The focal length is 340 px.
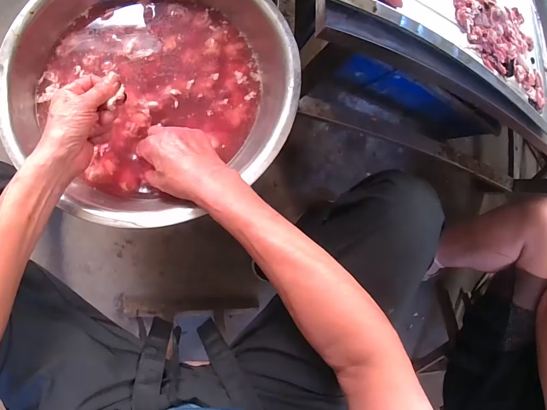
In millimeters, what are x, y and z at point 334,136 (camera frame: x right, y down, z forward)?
(150, -161, 787)

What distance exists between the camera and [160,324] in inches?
17.87

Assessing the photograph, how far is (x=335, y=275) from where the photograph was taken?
0.991ft

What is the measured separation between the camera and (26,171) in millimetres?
249

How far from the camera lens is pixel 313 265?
0.303m

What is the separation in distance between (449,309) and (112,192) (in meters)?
0.892

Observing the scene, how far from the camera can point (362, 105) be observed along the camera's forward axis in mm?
812

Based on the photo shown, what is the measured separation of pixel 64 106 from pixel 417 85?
2.252 feet

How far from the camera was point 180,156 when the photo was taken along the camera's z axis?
0.345 metres

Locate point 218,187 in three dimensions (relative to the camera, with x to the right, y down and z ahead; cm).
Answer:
(-5.4, -1.7, 32.8)

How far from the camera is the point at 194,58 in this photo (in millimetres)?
428

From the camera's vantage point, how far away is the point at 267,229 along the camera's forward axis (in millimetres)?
314

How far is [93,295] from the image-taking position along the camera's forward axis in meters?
0.638

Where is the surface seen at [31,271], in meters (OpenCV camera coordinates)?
(-0.282, 0.078, 0.316)
